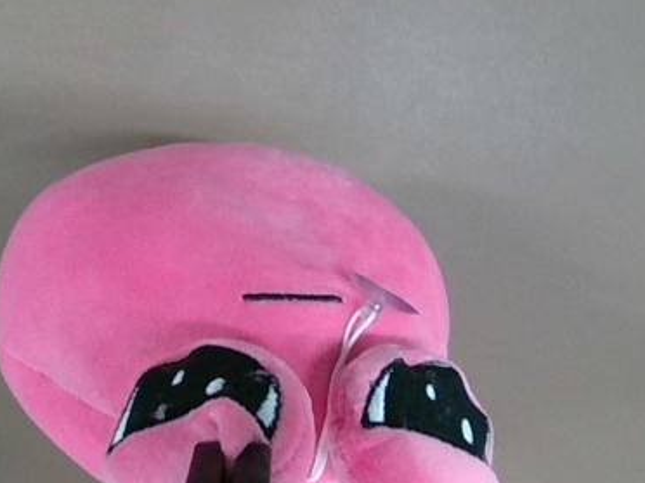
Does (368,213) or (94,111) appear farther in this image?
(94,111)

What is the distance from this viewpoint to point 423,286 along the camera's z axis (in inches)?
9.17

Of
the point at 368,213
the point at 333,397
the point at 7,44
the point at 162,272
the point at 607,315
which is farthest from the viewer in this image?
the point at 607,315

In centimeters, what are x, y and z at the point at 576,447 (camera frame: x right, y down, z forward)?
(16.8, 13.7, 45.7)

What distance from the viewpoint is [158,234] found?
0.756 feet

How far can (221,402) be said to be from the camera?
0.165 metres

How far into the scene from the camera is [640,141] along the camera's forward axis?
0.415m

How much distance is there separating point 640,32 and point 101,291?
1.132ft

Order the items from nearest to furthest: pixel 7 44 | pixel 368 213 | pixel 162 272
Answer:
1. pixel 162 272
2. pixel 368 213
3. pixel 7 44

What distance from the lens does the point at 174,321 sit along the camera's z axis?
8.19 inches

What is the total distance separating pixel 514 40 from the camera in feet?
1.306

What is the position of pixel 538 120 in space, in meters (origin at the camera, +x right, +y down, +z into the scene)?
(0.128, -0.073, 0.409)

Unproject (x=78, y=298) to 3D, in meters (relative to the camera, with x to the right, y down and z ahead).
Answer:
(-0.083, 0.020, 0.224)

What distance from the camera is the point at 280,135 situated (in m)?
0.402

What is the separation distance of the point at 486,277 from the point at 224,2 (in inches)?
9.08

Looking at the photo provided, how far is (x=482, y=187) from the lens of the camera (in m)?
0.416

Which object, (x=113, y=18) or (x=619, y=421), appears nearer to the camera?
(x=113, y=18)

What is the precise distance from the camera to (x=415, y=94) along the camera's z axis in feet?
1.317

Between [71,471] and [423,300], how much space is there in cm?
32.4

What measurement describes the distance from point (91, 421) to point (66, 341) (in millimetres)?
28

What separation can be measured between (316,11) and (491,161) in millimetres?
138

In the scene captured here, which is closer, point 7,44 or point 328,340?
point 328,340

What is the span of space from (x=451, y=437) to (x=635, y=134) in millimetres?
304
